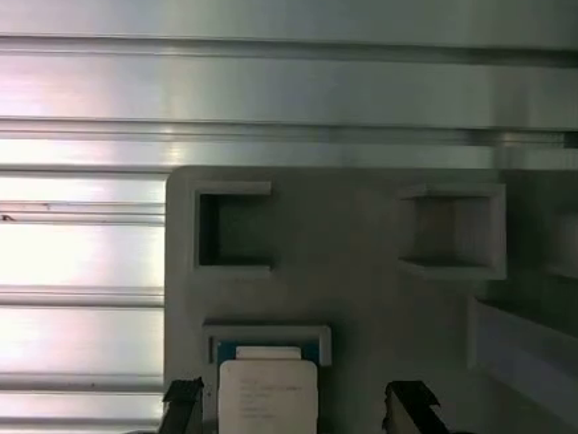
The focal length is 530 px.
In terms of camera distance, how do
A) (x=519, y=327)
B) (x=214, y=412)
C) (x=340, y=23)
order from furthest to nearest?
(x=340, y=23), (x=214, y=412), (x=519, y=327)

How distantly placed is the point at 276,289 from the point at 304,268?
0.64 inches

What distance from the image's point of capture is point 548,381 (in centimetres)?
19.0

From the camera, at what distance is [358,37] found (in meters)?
0.250

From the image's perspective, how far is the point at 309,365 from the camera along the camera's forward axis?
231 millimetres

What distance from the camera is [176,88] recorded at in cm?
24.5

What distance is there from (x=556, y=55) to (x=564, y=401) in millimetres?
166

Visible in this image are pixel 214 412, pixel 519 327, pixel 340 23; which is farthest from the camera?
pixel 340 23

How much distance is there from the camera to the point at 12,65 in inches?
9.40

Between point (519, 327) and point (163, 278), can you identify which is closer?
point (519, 327)

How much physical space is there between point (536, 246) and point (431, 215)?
5.2cm

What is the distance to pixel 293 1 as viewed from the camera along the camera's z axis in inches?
9.76

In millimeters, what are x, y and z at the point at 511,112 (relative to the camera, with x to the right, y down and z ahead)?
(107, -51, 256)

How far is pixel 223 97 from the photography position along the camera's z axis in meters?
0.246

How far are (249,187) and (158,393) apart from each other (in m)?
0.112

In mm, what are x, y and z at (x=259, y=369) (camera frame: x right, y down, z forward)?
(-13, 66, 229)

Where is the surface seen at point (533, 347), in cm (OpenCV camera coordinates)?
(9.0, 4.8, 19.9)

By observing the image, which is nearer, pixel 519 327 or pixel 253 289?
pixel 519 327

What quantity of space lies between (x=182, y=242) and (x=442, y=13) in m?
0.166

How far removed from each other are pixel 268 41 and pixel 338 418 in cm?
18.0

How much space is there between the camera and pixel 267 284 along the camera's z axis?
24.3 cm

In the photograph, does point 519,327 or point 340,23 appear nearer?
point 519,327

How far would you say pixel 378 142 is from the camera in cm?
25.3
